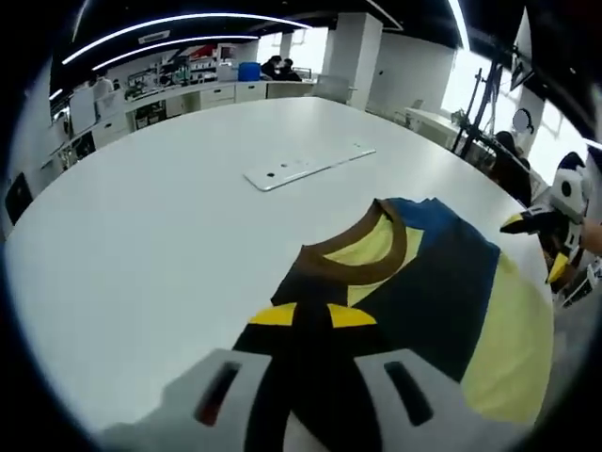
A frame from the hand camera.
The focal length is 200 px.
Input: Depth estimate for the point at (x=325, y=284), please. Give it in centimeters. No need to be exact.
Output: The camera is 15 centimeters from the point at (x=325, y=284).
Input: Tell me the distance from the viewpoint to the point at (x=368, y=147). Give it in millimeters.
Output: 413 millimeters.
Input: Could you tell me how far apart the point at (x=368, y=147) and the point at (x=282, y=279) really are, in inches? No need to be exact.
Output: Roughly 14 inches.
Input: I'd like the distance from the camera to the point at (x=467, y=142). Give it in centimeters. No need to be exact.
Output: The depth is 69 centimeters.
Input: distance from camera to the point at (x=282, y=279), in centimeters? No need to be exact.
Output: The camera is 16 centimeters from the point at (x=282, y=279).
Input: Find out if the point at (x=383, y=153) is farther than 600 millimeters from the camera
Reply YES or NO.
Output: NO
